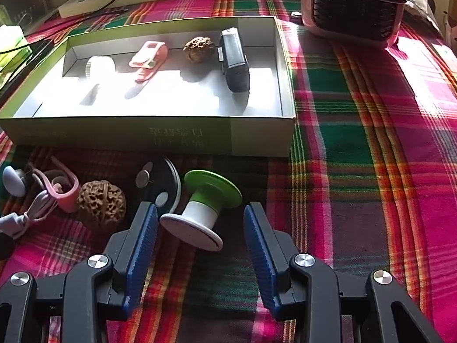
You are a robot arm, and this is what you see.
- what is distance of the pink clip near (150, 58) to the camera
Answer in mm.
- about 240 millimetres
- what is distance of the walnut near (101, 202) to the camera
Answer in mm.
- about 140 millimetres
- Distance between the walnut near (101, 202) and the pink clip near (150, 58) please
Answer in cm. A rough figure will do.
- about 15 centimetres
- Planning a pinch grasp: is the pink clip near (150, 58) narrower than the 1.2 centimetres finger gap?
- no
